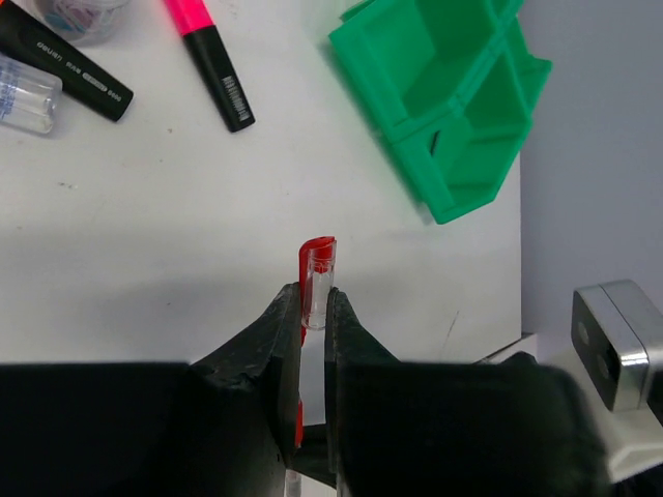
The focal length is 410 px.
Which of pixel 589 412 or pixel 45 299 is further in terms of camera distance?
pixel 45 299

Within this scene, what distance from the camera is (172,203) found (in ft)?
0.937

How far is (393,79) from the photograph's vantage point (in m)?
0.445

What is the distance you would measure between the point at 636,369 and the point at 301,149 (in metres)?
0.290

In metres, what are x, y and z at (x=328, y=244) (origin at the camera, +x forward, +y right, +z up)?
(0.138, -0.001, 0.003)

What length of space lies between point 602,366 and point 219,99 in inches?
11.17

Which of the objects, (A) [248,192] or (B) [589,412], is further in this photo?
(A) [248,192]

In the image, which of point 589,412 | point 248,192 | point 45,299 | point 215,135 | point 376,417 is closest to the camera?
point 376,417

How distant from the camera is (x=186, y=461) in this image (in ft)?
0.116

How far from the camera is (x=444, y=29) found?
1.529ft

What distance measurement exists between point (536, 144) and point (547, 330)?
32.8 cm

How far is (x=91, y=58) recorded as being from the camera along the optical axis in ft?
0.815

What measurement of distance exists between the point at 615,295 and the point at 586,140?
601mm

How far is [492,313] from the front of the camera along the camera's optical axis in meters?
0.631

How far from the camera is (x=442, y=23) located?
462 mm

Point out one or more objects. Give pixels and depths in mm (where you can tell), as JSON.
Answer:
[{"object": "tray", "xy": [447, 104], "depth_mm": 385}, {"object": "clear-blue tube", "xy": [22, 94]}, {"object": "red clip", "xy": [317, 263], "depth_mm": 139}]

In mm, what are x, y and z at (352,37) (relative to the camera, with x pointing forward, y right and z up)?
(350, 18, 186)

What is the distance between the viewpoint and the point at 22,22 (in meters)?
0.214
